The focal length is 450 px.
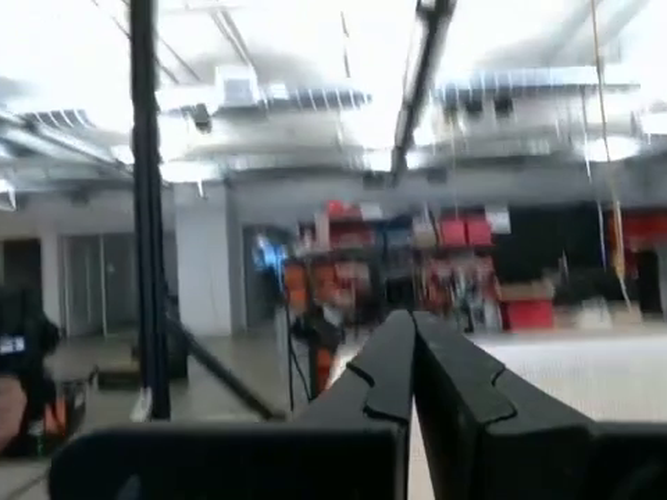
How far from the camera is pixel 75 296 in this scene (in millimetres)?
4533

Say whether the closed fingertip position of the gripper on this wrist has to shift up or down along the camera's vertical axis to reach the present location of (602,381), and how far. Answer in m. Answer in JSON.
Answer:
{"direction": "down", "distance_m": 0.099}

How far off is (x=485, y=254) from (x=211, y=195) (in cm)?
327.5

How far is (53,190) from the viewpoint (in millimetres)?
4578

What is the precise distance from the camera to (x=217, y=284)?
15.126ft

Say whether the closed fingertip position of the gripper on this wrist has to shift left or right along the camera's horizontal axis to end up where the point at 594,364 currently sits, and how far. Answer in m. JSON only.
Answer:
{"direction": "right", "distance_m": 0.217}

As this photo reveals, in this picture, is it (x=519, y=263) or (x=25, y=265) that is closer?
(x=519, y=263)

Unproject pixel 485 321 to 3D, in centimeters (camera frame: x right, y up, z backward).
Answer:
(71.1, -33.4, -205.3)

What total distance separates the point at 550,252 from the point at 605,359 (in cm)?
345.8

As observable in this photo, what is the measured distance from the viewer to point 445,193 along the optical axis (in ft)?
13.861

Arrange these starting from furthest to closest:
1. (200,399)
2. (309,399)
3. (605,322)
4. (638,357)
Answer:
(200,399) → (309,399) → (605,322) → (638,357)

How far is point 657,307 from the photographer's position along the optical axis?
194.3cm

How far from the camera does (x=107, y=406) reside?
3.460 metres

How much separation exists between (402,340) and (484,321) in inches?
83.30

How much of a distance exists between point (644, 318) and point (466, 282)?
0.877 metres

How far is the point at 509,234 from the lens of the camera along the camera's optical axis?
3567mm

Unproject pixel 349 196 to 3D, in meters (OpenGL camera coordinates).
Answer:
(0.164, 0.522, -4.417)

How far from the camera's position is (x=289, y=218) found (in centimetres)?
454.1

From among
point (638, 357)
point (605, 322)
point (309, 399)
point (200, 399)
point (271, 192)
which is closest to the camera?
point (638, 357)

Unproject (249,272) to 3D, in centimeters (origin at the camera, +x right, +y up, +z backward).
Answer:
(-83.0, -23.0, -457.5)

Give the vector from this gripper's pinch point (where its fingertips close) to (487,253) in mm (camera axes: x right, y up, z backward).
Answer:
(706, 3, -1969)

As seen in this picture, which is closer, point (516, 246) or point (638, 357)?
point (638, 357)

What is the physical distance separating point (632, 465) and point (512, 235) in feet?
12.499

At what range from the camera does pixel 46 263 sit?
4.554m

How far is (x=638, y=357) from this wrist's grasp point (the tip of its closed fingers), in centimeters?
38.6

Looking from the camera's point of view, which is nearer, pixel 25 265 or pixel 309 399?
pixel 309 399

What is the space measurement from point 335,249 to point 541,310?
106.7 cm
